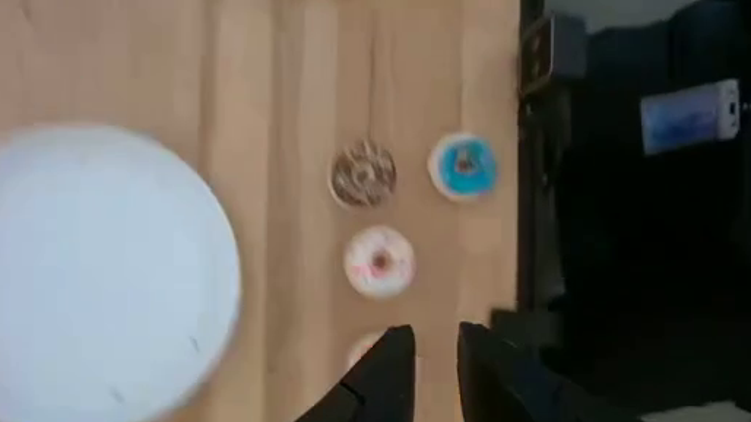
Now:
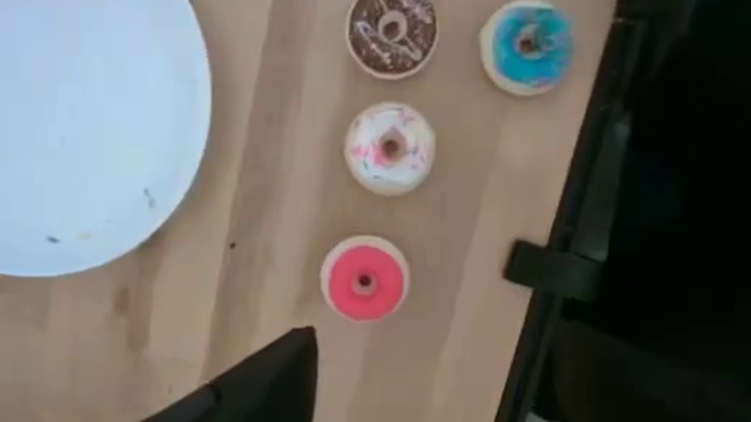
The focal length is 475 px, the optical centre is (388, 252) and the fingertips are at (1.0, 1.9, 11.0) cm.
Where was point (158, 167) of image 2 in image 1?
[199, 319]
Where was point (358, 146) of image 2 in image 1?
[356, 267]
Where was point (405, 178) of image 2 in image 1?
[397, 282]
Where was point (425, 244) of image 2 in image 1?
[423, 328]
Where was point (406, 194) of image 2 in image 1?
[401, 293]
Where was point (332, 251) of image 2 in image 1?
[350, 353]
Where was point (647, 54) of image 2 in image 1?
[550, 159]
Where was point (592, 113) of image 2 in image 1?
[523, 204]
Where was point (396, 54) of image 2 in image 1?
[370, 192]
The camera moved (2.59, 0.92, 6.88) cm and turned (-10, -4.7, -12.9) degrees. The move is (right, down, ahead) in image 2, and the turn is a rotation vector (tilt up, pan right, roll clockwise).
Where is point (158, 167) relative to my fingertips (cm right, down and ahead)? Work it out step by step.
Match in image 1: (199, 319)
Lens distortion: small
Corrected for the turn = (199, 319) rotated by (10, 4.7, 12.9) degrees = (242, 197)
Disparity in x = 242 - 158 = 84 px
Pixels from centre = 242 - 388 = -146 px
Depth = (focal length * move right - pixels from centre * move ahead) / disparity = (475 * 2.59 - (-146) * 6.88) / 84 = (1230.25 - (-1004.48)) / 84 = 2234.73 / 84 = 26.6 cm
Right of the camera = (x - centre x) * depth / focal length = (158 - 388) * 26.6 / 475 = -12.9 cm
Down from the camera = (y - centre y) * depth / focal length = (167 - 252) * 26.6 / 475 = -4.8 cm
From the fingertips = (right, down, depth) - fingertips = (-12.9, -4.8, 26.6) - (1.0, 1.9, 11.0) = (-13.9, -6.7, 15.6) cm
Between the fingers? no
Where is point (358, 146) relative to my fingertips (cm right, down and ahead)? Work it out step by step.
Match in image 1: (356, 267)
Lens distortion: small
Corrected for the turn = (356, 267) rotated by (10, 4.7, 12.9) degrees = (401, 181)
Disparity in x = 401 - 358 = 43 px
Pixels from centre = 401 - 388 = 13 px
Depth = (focal length * move right - pixels from centre * move ahead) / disparity = (475 * 2.59 - 13 * 6.88) / 43 = (1230.25 - 89.44) / 43 = 1140.81 / 43 = 26.5 cm
Right of the camera = (x - centre x) * depth / focal length = (358 - 388) * 26.5 / 475 = -1.7 cm
Down from the camera = (y - centre y) * depth / focal length = (146 - 252) * 26.5 / 475 = -5.9 cm
From the fingertips = (right, down, depth) - fingertips = (-1.7, -5.9, 26.5) - (1.0, 1.9, 11.0) = (-2.7, -7.8, 15.5) cm
Between the fingers? no
